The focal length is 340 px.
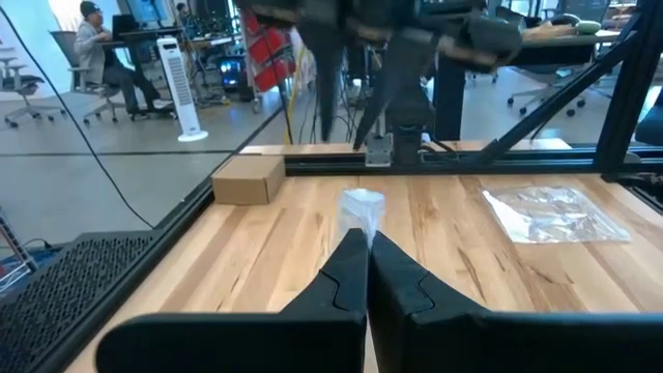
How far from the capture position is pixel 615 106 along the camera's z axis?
1.846 ft

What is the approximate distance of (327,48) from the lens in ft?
0.714

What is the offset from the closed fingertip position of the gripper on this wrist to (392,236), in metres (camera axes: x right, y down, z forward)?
(0.074, 0.050, 0.380)

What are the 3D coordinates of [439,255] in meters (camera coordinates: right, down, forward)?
(0.141, 0.088, 0.447)

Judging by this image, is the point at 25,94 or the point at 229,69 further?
the point at 25,94

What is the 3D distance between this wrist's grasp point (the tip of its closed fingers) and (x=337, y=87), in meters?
0.146

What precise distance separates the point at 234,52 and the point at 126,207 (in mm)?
2547

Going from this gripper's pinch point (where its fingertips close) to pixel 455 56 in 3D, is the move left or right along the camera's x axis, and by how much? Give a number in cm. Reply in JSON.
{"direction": "right", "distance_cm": 7.3}

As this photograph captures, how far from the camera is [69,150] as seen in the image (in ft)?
10.554

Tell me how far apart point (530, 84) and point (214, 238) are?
14.127 feet

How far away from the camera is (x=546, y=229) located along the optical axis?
0.477m

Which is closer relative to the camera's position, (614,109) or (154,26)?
(614,109)

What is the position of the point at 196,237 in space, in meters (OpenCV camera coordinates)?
(-0.216, 0.076, 0.524)

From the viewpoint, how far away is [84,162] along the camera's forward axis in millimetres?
2987

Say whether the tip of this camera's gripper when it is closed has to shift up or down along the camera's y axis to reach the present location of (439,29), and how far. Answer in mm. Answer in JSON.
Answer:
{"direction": "up", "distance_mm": 123}

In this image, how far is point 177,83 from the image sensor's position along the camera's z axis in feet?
10.057

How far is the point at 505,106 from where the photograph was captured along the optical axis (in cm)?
336.3

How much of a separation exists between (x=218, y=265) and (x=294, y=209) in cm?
16.5

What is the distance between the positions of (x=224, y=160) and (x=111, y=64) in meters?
2.012

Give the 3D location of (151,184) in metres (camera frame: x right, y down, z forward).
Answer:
(-1.332, -0.033, 2.438)

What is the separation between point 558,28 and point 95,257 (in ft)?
4.301

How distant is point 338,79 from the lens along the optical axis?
22.5cm

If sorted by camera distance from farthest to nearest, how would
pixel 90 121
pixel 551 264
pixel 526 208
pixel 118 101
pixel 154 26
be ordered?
pixel 90 121, pixel 118 101, pixel 154 26, pixel 526 208, pixel 551 264

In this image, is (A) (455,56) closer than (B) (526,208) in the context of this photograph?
Yes

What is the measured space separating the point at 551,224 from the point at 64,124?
5145 millimetres

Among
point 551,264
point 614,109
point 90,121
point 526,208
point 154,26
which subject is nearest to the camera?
point 551,264

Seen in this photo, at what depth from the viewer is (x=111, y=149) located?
321.4 cm
